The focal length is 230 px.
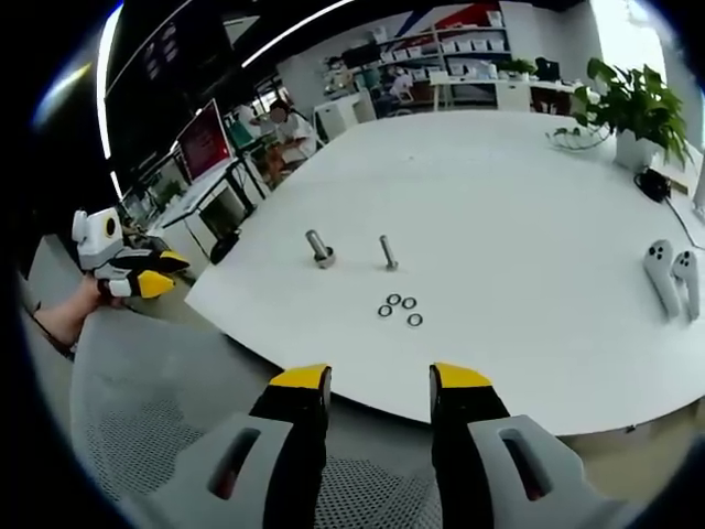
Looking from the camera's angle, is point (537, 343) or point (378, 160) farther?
point (378, 160)

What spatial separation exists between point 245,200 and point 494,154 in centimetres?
96.2

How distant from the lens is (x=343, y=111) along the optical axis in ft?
10.083

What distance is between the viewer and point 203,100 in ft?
9.812

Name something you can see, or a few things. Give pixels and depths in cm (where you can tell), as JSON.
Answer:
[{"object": "potted plant", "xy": [631, 105]}, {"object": "washers", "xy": [393, 299], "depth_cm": 31.0}, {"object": "threaded stud", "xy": [388, 252], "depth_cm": 32.2}, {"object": "big white table", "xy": [529, 209], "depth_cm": 33.9}]

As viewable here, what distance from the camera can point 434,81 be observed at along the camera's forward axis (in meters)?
2.093

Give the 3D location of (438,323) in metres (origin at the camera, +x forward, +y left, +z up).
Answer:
(0.265, -0.081, -0.071)

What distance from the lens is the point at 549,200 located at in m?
0.340

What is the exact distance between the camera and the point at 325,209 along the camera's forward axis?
53.8 cm

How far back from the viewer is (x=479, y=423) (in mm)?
53

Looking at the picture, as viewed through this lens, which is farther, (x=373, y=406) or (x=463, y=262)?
(x=463, y=262)

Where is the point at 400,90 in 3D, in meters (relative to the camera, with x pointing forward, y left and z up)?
(3.712, -0.591, 3.472)

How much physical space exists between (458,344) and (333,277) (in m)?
0.220

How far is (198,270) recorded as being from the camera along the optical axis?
1.870 meters

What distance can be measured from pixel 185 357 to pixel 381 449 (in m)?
0.444

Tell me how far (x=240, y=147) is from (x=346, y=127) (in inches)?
77.66

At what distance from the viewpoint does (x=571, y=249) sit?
25.9 centimetres

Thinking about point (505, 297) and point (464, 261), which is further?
point (464, 261)
